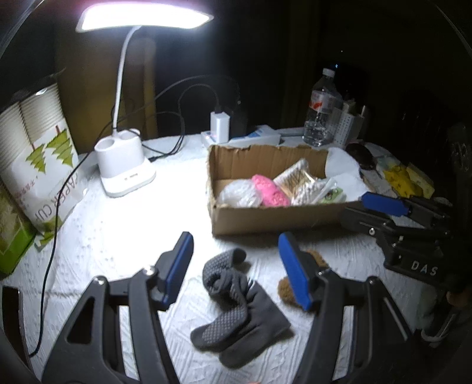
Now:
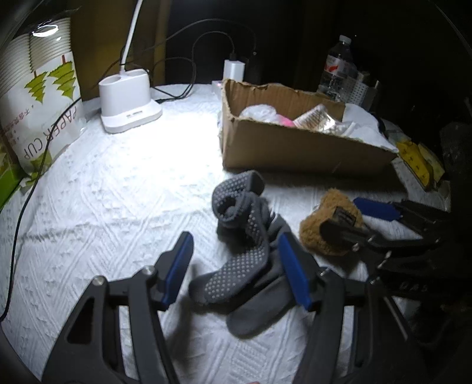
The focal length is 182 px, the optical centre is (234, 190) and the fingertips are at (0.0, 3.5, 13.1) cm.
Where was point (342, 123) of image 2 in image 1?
[322, 177]
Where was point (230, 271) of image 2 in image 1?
[220, 323]
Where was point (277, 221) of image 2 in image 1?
[254, 288]
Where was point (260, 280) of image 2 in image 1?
[242, 329]
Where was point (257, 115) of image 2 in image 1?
[237, 194]
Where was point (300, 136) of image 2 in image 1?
[276, 211]
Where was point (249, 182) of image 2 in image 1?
[231, 260]
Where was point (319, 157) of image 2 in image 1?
[296, 220]
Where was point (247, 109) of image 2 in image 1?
[229, 185]
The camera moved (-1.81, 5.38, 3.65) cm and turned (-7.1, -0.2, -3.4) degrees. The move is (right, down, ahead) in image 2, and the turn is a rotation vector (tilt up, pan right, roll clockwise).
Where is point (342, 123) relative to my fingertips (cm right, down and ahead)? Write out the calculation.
In image 1: (322, 177)
Lens distortion: too large to triangulate
Depth ≈ 19.9 cm
Right of the camera ≈ 14.5 cm
Down from the camera ≈ -8.9 cm
Offset = (right, down, depth) − fingertips = (14.5, -8.9, 19.9) − (0.0, 3.5, 13.1) = (14.5, -12.4, 6.8) cm
If I closed now, would that point be between the fingertips? no
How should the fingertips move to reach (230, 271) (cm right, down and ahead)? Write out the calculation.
In image 1: (220, 323)
Lens distortion: too large to triangulate
Depth ≈ 11.7 cm
Right of the camera ≈ -0.3 cm
Down from the camera ≈ 5.6 cm
Offset = (right, down, depth) − fingertips = (-0.3, 5.6, 11.7) − (0.0, 3.5, 13.1) = (-0.3, 2.1, -1.4) cm
If I closed now, would that point be between the fingertips? maybe
